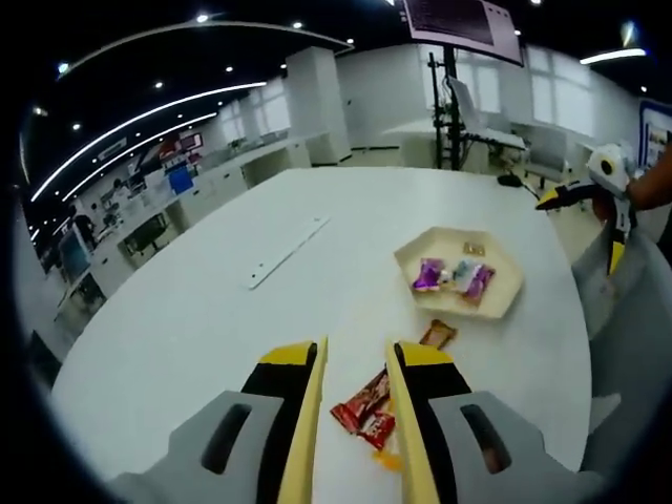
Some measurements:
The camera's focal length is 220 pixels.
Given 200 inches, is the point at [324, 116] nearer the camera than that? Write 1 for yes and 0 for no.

1

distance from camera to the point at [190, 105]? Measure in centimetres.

Somewhere near 394.4 centimetres.

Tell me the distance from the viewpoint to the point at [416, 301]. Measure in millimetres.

The depth is 287 millimetres.

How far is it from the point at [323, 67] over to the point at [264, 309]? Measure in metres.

About 4.688 metres, straight-line.

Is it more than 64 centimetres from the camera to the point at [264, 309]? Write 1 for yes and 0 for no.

0

